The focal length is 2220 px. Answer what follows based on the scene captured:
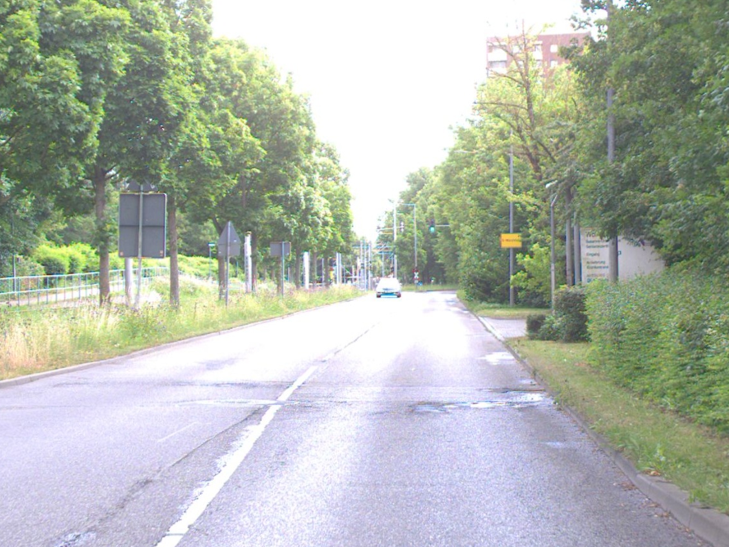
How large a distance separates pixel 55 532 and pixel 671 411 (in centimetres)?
1056

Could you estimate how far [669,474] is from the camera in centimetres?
1616

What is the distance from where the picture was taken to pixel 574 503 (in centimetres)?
1533

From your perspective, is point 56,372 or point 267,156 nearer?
point 56,372

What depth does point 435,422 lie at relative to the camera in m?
23.7

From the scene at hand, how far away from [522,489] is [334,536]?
3259mm

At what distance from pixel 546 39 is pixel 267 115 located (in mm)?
12208

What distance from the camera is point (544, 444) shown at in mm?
20684

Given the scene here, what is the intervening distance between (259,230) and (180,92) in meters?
25.6

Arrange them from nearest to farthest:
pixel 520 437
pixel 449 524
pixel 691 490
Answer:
pixel 449 524 < pixel 691 490 < pixel 520 437

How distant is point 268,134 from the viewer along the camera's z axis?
6383 centimetres

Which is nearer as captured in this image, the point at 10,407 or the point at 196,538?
the point at 196,538

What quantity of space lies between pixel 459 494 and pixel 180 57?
34.7 metres

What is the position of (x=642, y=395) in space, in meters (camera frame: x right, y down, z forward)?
(3.24, 1.41, 25.75)

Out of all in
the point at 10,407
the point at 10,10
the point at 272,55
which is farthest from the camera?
the point at 272,55

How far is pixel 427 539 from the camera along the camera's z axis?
1314 cm

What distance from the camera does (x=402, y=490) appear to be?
16.1m

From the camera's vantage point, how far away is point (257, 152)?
212ft

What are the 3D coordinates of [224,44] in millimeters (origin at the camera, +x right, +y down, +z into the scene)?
(-3961, -6452, 63014)

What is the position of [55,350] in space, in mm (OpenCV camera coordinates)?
(-5042, 1251, 36305)

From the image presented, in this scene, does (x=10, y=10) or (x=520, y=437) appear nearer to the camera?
(x=520, y=437)

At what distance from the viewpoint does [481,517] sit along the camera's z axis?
14440 millimetres

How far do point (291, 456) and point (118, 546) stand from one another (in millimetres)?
6534
